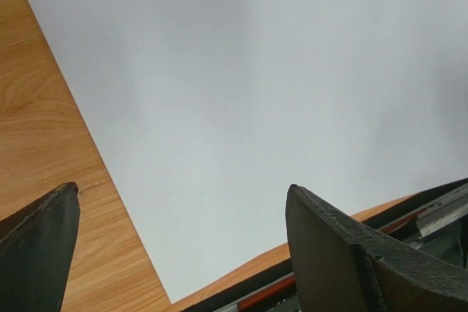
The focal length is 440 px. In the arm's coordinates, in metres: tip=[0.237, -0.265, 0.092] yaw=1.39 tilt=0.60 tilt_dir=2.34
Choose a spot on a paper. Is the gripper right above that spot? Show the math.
Paper: at (308, 41)
Spot straight below the gripper: (120, 118)
Offset right in the image: about 0.109 m
Offset up in the image: about 0.033 m
Image right, in the arm's axes = (cos(yaw), sin(yaw)) = (cos(1.39), sin(1.39)) = (0.180, 0.984)
Image up, in the arm's axes = (-sin(yaw), cos(yaw)) = (-0.984, 0.180)
Move = offset right * image right + offset up * image up = 0.109 * (0.180, 0.984) + 0.033 * (-0.984, 0.180) = (-0.013, 0.113) m
New position = tip + move = (0.237, -0.265) + (-0.013, 0.113) = (0.224, -0.152) m
Distance to move = sqrt((-0.013)^2 + 0.113^2) = 0.114 m
Lined up (within 0.02 m)? 0.114 >= 0.02, so no
